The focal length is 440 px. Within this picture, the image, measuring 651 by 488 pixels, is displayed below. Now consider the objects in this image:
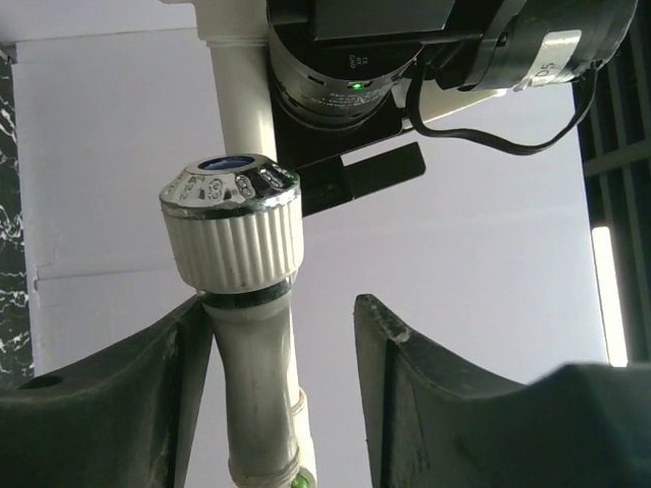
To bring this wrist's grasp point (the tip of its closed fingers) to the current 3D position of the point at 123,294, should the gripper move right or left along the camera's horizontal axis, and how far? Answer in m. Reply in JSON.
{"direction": "left", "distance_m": 0.316}

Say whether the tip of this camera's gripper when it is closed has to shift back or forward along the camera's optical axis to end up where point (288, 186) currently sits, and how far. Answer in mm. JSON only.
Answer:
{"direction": "back", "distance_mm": 36}

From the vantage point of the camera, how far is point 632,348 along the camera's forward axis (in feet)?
7.141

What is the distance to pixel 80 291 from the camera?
693mm

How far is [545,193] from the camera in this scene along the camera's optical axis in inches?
32.02

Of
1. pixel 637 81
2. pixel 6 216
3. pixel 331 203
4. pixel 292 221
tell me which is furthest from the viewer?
pixel 637 81

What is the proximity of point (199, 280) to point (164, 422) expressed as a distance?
0.035 meters

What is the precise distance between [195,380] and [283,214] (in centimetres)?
5.5

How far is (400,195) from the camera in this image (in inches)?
30.72

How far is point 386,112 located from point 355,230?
524 millimetres

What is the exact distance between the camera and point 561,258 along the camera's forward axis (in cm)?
80.9

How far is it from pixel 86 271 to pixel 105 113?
266mm

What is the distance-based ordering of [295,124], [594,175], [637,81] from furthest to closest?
[594,175]
[637,81]
[295,124]

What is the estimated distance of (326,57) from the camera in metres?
0.142

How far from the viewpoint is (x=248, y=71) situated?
195 mm

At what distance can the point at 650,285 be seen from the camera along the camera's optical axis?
2.099m

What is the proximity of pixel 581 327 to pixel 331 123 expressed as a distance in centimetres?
78.2

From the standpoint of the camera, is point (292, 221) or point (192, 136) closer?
point (292, 221)

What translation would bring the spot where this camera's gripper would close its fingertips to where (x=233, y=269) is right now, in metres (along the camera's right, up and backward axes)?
(-0.008, 0.013, 0.039)

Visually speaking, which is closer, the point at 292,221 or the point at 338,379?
the point at 292,221

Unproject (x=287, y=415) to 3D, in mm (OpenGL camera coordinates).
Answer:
(-12, -52, -132)

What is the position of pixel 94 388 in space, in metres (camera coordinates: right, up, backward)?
(-0.036, -0.023, -0.067)

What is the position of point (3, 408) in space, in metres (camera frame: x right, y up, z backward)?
(-0.034, -0.017, -0.044)

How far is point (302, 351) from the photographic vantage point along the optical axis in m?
0.742

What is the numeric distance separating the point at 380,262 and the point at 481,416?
0.725 metres

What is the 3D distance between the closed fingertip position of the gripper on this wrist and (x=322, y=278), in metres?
0.607

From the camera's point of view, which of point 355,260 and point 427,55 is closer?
point 427,55
